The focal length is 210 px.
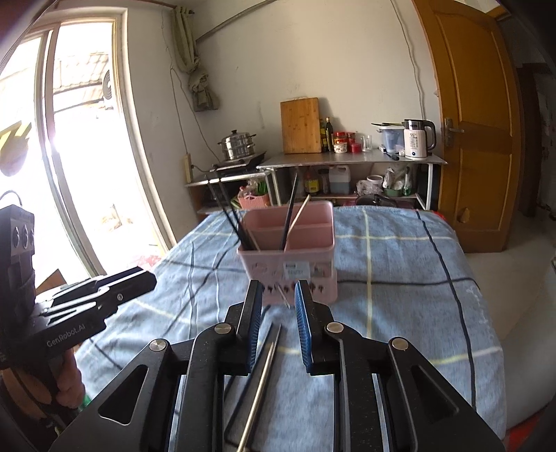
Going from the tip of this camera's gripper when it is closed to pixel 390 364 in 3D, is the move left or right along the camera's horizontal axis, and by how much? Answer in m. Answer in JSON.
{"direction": "right", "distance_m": 0.040}

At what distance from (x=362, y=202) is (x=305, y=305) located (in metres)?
1.378

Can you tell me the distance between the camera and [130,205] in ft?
9.432

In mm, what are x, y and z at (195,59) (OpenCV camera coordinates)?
(-692, -1470, 1265)

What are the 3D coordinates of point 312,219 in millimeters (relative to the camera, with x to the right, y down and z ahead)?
(61, -24, 360)

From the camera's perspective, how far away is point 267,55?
128.9cm

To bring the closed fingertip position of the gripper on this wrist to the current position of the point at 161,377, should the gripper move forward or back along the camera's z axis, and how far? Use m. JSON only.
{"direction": "back", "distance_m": 0.078}

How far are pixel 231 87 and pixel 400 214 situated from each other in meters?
1.729

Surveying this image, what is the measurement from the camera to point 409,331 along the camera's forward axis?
0.239 metres

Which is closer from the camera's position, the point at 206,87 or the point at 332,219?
the point at 332,219

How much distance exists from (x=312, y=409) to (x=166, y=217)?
157.5cm

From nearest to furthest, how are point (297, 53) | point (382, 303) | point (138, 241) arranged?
point (382, 303) < point (297, 53) < point (138, 241)

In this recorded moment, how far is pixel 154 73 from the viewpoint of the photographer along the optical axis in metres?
1.071

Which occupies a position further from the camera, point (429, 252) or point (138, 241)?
point (138, 241)

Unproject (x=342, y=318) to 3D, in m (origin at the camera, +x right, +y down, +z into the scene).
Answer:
(0.100, 0.129, 0.297)

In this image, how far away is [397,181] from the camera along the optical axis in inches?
53.32

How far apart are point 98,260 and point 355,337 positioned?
4.801 feet

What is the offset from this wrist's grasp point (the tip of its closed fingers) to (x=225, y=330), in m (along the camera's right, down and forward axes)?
(-0.021, 0.001, -0.053)

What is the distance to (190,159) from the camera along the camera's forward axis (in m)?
1.559

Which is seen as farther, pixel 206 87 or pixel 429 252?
pixel 206 87

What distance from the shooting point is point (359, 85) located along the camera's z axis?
121.3 cm

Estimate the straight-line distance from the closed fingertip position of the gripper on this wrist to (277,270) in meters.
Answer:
0.193

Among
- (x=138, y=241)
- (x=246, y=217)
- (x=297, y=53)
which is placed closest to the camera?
(x=246, y=217)

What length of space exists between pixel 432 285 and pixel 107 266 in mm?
3048

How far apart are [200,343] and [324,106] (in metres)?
1.710

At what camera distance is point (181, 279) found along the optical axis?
45.9cm

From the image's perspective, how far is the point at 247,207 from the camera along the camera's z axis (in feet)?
4.972
